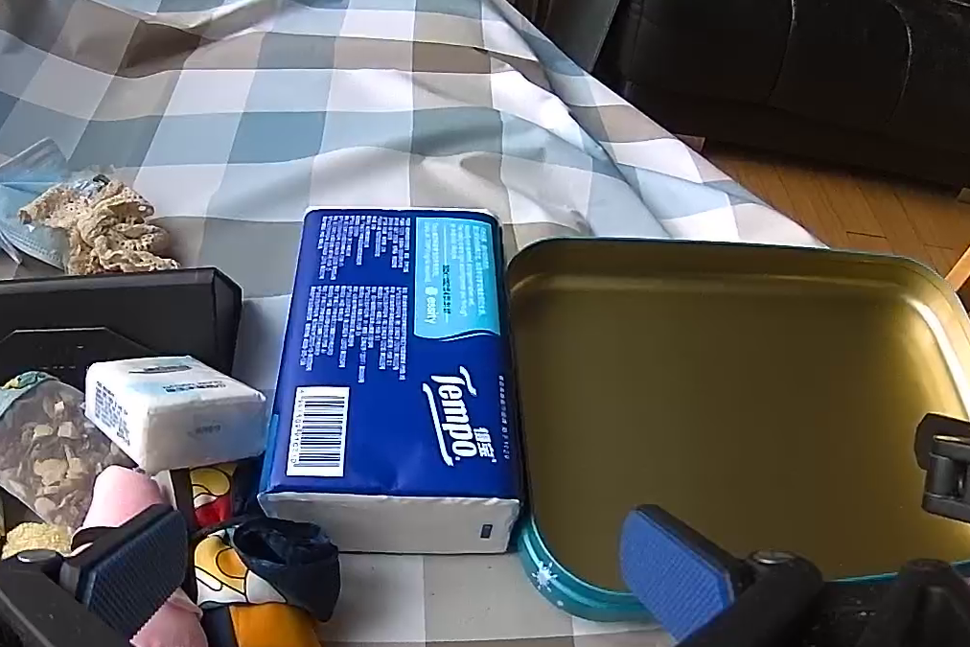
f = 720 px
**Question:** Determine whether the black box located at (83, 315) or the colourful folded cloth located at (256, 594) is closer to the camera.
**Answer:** The colourful folded cloth.

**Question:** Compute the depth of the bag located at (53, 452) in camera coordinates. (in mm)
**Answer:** Around 280 millimeters.

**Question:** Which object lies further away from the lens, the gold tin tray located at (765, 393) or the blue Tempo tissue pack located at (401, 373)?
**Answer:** The gold tin tray.

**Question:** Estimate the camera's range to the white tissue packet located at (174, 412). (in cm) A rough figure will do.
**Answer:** Around 24 centimeters.

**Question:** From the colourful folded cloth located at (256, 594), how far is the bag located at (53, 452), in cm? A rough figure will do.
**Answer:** Around 11 centimeters.

